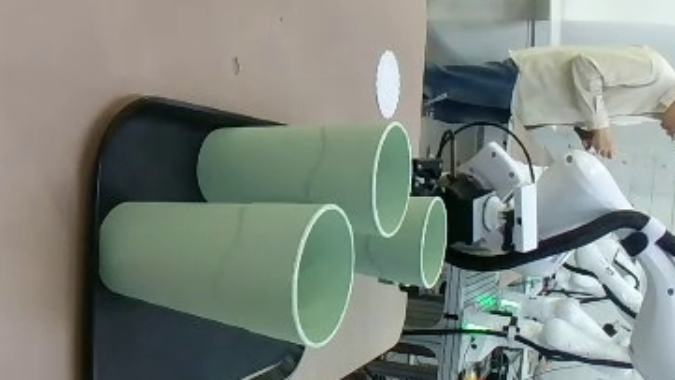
What would the cup at pixel 258,266 measure tip to tip (cm)? 17.0
